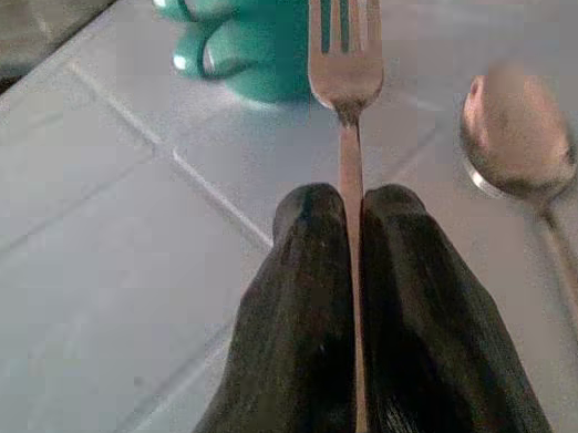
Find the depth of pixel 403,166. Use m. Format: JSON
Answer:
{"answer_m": 0.17}
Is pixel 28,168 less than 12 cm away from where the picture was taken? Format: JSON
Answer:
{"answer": false}
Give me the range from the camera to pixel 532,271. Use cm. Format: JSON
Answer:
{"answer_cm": 13}
